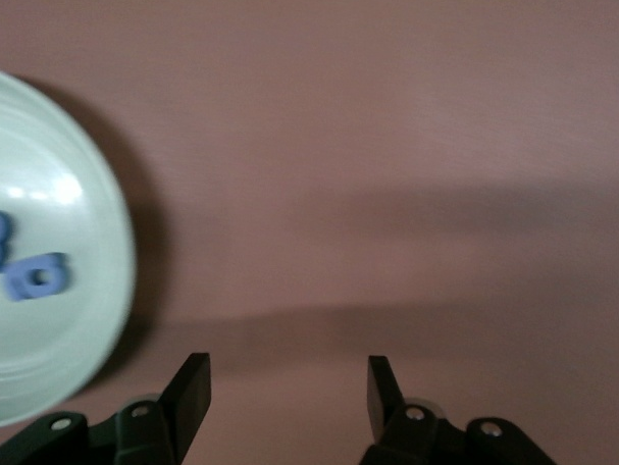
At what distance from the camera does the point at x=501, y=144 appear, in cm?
Roughly 22.9 cm.
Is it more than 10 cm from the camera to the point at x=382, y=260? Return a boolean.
True
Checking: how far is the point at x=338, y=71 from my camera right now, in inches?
Roughly 8.8 in.
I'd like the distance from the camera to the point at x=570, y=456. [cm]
Roughly 25.2 cm.
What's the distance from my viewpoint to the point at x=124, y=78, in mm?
Roughly 224 mm.
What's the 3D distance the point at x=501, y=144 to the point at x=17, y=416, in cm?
Roughly 31.4 cm.
